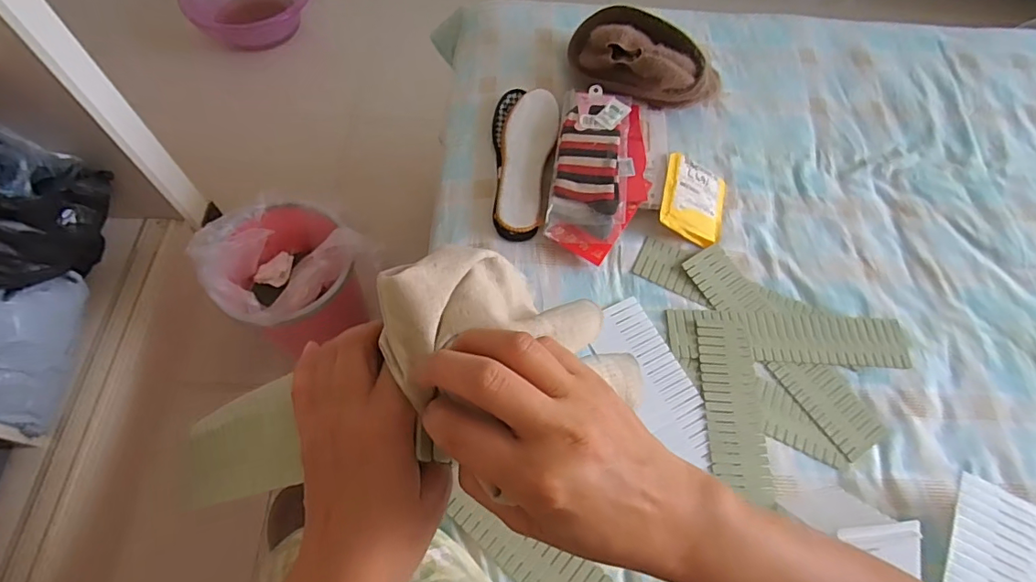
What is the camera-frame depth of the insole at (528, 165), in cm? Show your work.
Edges: (527, 90), (525, 241)
Real span across the view ≈ 22.3 cm
Span in the image = √((527 − 525)² + (241 − 90)²) = 151 px
Focal length ≈ 510 px
Distance from the camera = focal length × real span / span in the image = 510 × 22.3 / 151 = 75.3 cm
